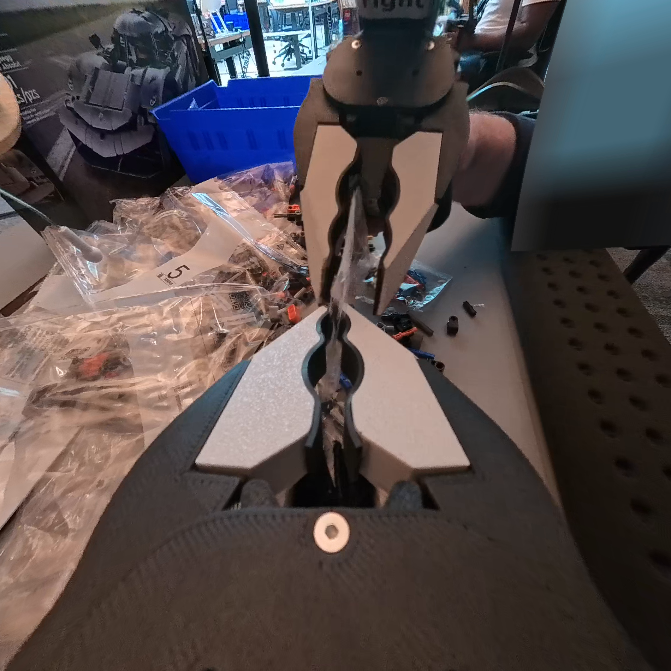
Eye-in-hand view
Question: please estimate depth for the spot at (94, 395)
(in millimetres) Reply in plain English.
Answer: The depth of the spot at (94, 395) is 198 mm.

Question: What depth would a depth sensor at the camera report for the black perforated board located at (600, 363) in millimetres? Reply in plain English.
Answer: The distance between the lens and the black perforated board located at (600, 363) is 200 mm.

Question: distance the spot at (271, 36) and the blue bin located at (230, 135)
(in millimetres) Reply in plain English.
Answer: The 3D distance between the spot at (271, 36) and the blue bin located at (230, 135) comes to 6092 mm.

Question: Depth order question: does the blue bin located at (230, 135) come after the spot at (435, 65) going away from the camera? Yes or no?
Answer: yes

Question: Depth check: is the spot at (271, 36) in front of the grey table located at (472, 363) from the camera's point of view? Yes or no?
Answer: no

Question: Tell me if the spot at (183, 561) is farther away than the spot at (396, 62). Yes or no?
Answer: no

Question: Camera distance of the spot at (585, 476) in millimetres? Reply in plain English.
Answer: The spot at (585, 476) has a depth from the camera of 161 mm.

